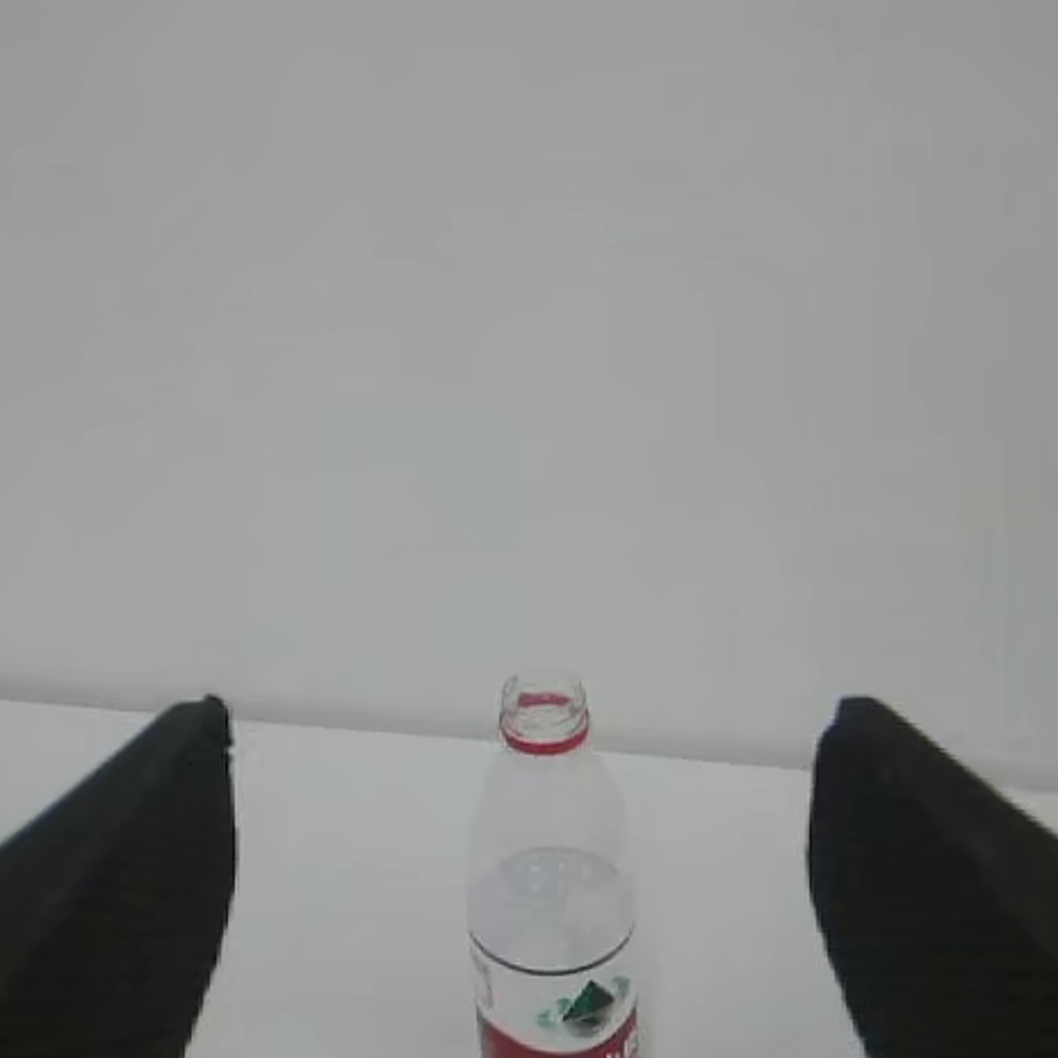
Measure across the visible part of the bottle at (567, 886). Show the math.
Physical span: about 6.0 cm
Edge pixels: (468, 894), (632, 881)
Span in pixels = sqrt((632 - 468)^2 + (894 - 881)^2) = 165 px
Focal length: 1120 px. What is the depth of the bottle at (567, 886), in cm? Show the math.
Depth = focal length * physical span / span in pixels = 1120 * 6.0 / 165 = 40.7 cm
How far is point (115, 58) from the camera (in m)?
0.58
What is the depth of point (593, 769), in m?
0.39
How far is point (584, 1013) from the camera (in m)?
0.41
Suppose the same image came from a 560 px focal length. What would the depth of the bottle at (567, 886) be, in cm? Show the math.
Depth = focal length * physical span / span in pixels = 560 * 6.0 / 165 = 20.4 cm
